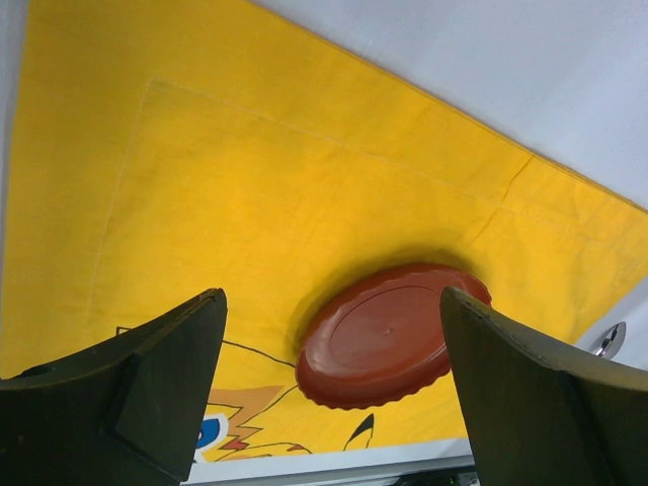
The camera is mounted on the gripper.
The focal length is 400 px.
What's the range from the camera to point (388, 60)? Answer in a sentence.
The distance from the camera to point (388, 60) is 0.196 m.

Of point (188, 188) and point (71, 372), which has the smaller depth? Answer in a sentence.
Checking point (188, 188) against point (71, 372), the one with less depth is point (71, 372).

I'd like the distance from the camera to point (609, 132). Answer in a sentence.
Point (609, 132) appears at a camera distance of 0.272 m.

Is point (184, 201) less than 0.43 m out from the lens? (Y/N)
Y

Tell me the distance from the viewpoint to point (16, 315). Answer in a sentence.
From the lens, point (16, 315) is about 0.222 m away.

